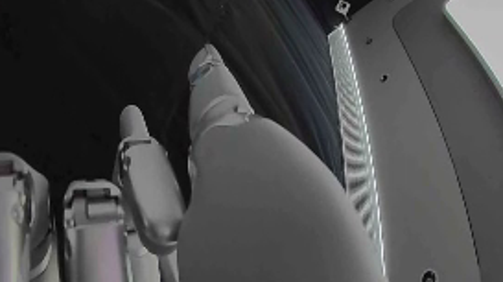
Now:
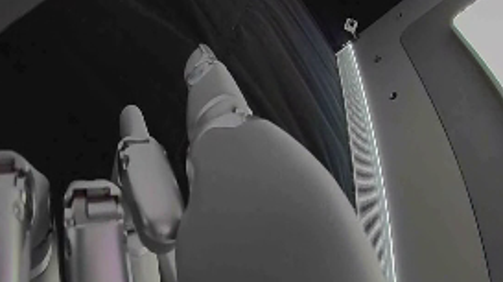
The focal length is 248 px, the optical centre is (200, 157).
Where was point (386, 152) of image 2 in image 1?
[375, 132]
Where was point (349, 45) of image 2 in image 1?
[340, 26]
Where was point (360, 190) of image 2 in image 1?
[349, 166]
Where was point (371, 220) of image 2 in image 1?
[360, 199]
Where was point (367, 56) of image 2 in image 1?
[359, 38]
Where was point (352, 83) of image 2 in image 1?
[343, 64]
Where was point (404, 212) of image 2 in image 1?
[393, 193]
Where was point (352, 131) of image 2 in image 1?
[342, 112]
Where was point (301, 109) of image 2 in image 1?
[290, 88]
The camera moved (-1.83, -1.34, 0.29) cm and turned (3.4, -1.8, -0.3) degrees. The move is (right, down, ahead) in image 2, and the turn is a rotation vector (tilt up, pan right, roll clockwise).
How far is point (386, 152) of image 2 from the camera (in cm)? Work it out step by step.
Match in image 1: (375, 132)
Lens distortion: too large to triangulate
Estimated depth ~ 157.3 cm
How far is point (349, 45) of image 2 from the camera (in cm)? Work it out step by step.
Match in image 1: (340, 26)
Lens distortion: too large to triangulate
Estimated depth ~ 267.6 cm
